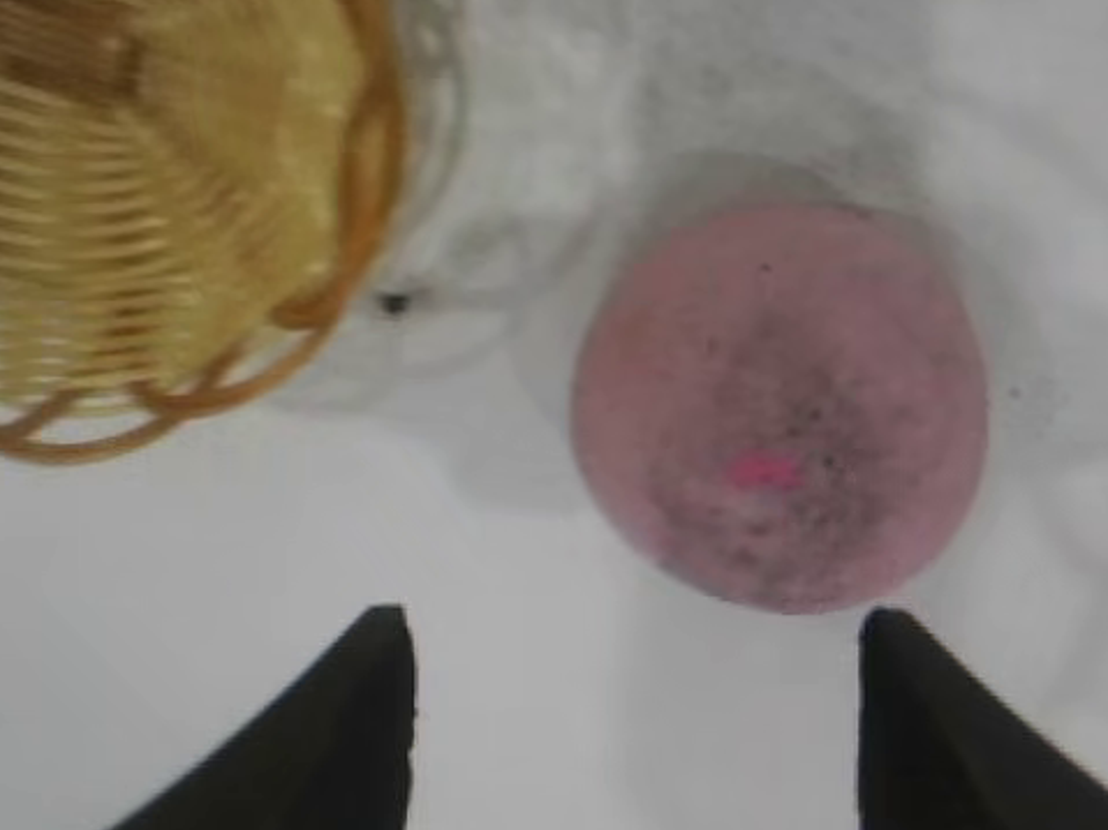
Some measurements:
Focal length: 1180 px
Q: What gripper opening do I need for the peach? Use centimeters. Number only.
A: 6.1
Q: Determine whether the basket or the peach is closer to the camera.
A: peach
Q: What distance separates the peach located at [778, 410] from the basket located at [114, 160]? Use centimeters. Number only.
A: 11.5
